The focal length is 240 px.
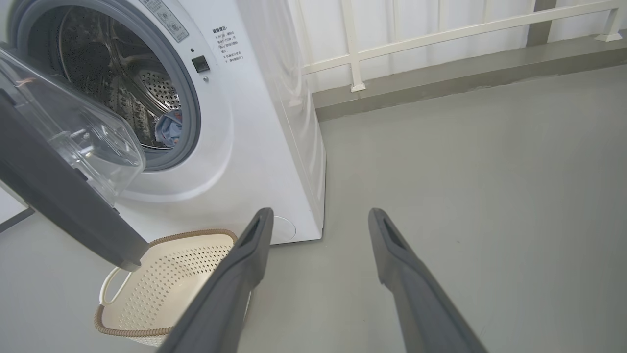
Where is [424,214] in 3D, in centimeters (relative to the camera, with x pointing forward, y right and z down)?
(57.6, 26.9, 9.3)

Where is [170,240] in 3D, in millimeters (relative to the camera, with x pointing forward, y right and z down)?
(555, -330, 153)

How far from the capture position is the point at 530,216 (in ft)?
1.616

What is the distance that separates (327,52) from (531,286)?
1017 millimetres

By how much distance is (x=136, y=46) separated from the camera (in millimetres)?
599

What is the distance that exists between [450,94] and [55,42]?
124.2 cm

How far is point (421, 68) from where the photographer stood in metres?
1.105

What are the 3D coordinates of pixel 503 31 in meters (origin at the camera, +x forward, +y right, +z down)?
(1.007, 0.832, -0.629)

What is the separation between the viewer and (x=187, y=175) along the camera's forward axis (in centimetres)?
49.8

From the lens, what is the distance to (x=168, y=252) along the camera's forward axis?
1.858 ft

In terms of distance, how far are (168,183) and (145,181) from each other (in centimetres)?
5.1

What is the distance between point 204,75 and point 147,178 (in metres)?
0.279

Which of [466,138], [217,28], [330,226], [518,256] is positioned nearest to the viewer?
[217,28]

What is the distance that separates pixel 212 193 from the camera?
1.646 ft

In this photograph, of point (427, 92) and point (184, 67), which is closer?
point (184, 67)

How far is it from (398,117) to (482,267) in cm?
69.3

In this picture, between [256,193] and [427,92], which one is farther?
[427,92]

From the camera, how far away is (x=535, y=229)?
467 millimetres

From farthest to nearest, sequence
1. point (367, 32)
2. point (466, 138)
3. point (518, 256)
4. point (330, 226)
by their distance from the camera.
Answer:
point (367, 32), point (466, 138), point (330, 226), point (518, 256)

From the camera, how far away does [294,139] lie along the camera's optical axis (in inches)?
18.19

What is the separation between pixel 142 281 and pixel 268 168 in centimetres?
40.4

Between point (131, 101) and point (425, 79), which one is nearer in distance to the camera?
point (131, 101)

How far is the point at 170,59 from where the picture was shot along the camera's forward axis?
35.7 cm
